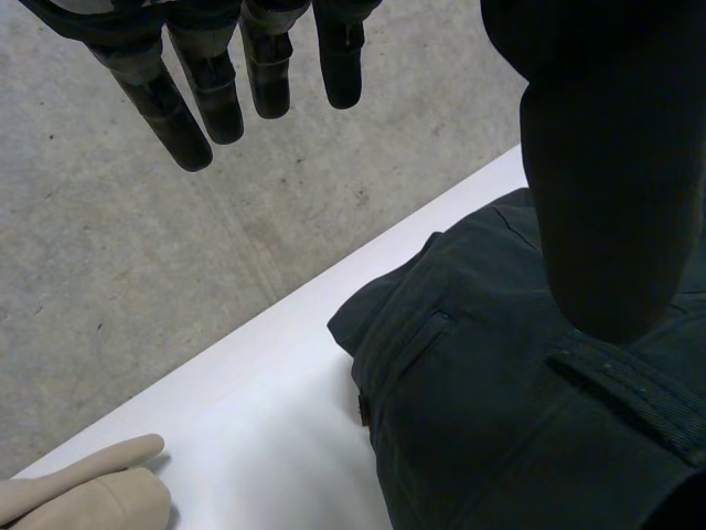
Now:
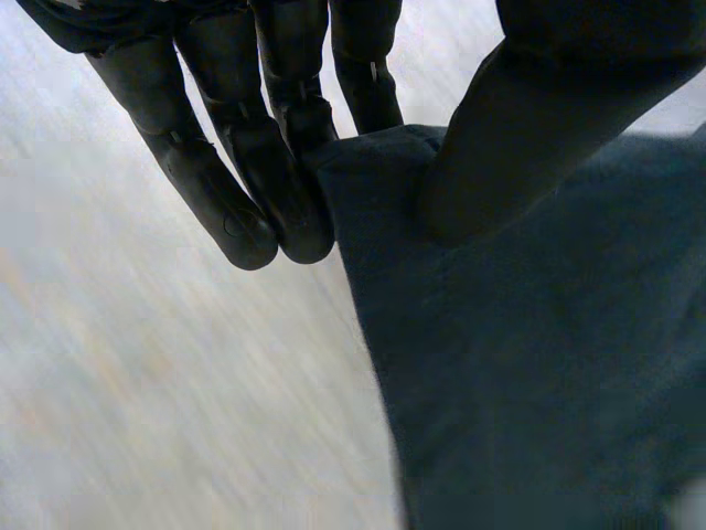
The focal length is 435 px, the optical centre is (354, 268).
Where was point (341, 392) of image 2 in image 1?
[143, 164]
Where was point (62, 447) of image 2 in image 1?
out of view
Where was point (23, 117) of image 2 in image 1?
out of view
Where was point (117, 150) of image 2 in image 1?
out of view
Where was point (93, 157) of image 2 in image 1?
out of view
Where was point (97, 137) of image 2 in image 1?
out of view
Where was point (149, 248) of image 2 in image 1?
out of view
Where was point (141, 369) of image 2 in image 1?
out of view
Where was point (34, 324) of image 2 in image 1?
out of view
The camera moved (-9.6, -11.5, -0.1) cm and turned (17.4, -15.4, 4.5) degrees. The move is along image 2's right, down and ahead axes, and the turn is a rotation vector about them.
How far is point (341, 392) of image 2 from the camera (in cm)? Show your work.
In image 1: (143, 164)
Lens distortion: small
With the camera's turn undone = (143, 164) rotated by (-17.4, 15.4, -4.5) degrees = (275, 312)
Shift in y = 312 - 392 = -80 px
Pixels from centre = 312 - 268 = 44 px
Depth = (focal length * move down - pixels from centre * move ahead) / shift = (435 * (-11.5) - 44 * (-0.1)) / (-80) = (-5002.5 - (-4.4)) / (-80) = -4998.1 / (-80) = 62.5 cm
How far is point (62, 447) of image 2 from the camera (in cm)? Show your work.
In image 1: out of view, so can't triangulate
Depth ≈ 52.4 cm
